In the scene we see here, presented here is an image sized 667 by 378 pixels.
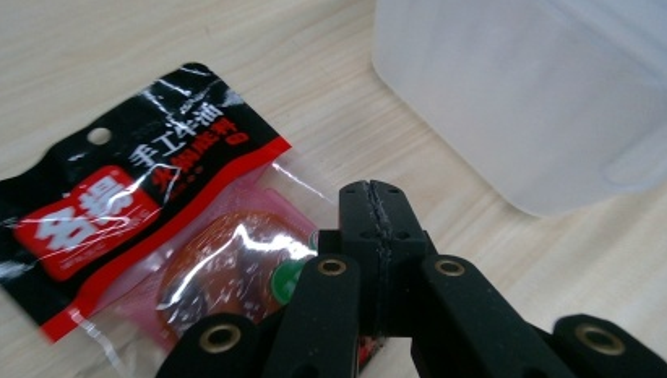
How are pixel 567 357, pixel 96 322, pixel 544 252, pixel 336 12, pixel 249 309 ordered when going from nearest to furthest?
pixel 567 357 → pixel 249 309 → pixel 96 322 → pixel 544 252 → pixel 336 12

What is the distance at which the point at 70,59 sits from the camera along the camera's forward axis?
0.20m

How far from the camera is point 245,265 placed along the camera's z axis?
0.14 m

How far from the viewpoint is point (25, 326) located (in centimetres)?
13.9

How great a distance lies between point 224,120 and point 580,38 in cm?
14.7

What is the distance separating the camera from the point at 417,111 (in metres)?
0.18

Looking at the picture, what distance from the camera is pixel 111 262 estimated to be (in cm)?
14.6

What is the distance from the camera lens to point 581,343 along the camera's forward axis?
0.06m

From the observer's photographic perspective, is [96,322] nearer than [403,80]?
Yes

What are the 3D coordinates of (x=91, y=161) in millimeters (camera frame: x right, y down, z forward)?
(-113, -13, 165)

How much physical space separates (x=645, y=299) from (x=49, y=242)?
261 mm

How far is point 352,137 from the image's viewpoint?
182 mm

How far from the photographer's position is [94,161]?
16.5cm

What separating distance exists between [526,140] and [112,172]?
17.9 centimetres

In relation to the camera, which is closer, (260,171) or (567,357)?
(567,357)

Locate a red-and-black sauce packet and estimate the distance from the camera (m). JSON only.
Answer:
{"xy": [148, 205], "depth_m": 0.155}

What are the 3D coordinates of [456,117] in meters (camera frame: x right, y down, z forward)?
(0.057, -0.033, 0.163)

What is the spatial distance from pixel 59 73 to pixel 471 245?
23.0cm
